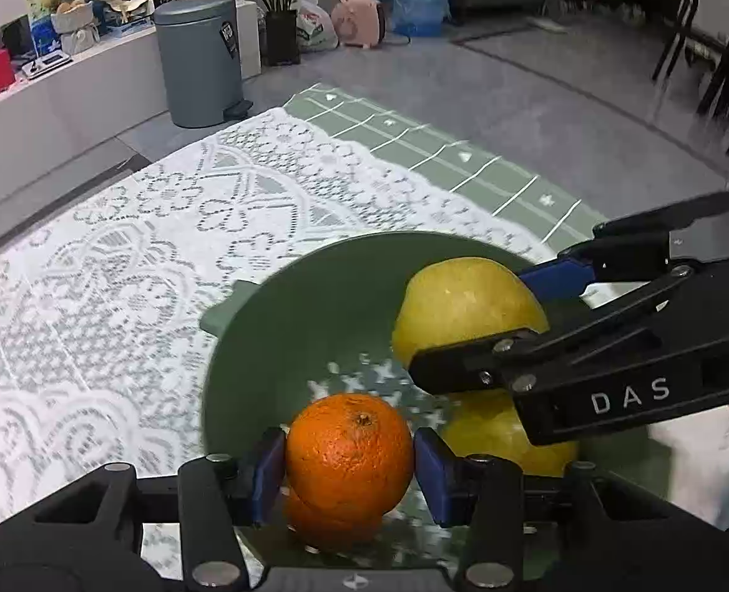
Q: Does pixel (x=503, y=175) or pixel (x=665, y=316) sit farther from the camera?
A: Pixel (x=503, y=175)
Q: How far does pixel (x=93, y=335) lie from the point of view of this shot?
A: 295 mm
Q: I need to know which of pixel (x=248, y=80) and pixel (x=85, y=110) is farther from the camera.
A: Pixel (x=248, y=80)
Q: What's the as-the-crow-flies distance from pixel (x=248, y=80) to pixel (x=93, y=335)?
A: 1585 mm
